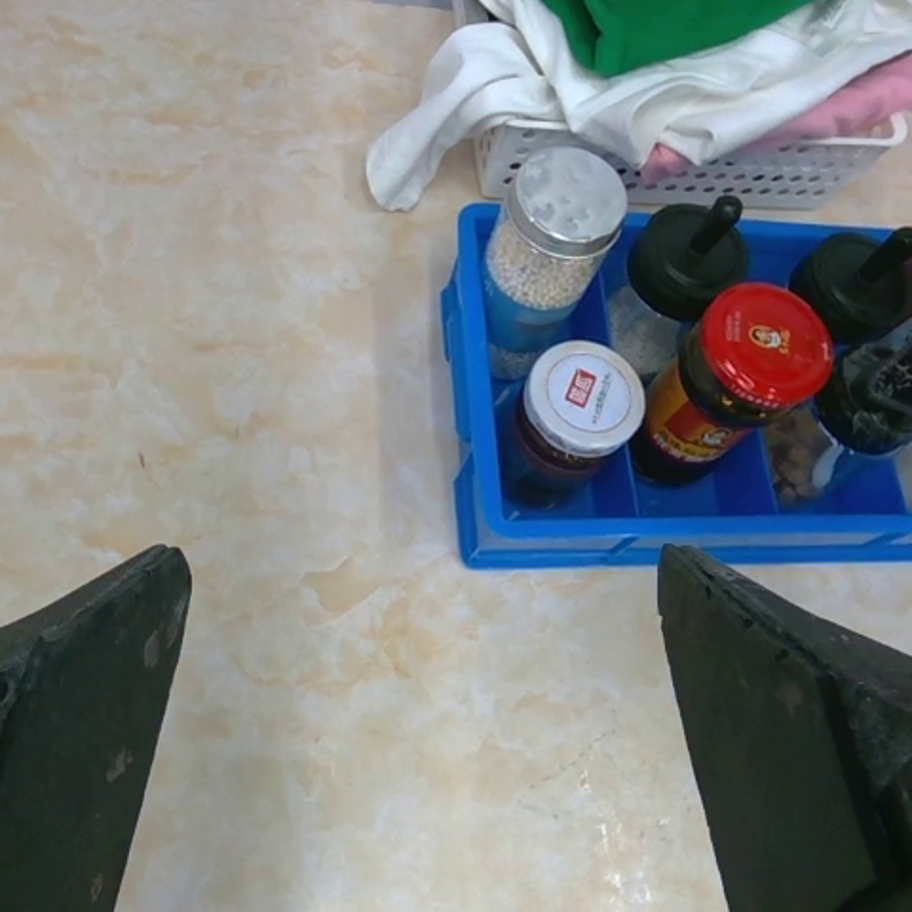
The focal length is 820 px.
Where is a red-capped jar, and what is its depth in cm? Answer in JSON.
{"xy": [751, 369], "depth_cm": 38.9}
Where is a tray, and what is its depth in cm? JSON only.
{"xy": [627, 517], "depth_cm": 45.6}
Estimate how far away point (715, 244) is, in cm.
43.4
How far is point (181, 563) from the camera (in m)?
0.143
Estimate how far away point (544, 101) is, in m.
0.496
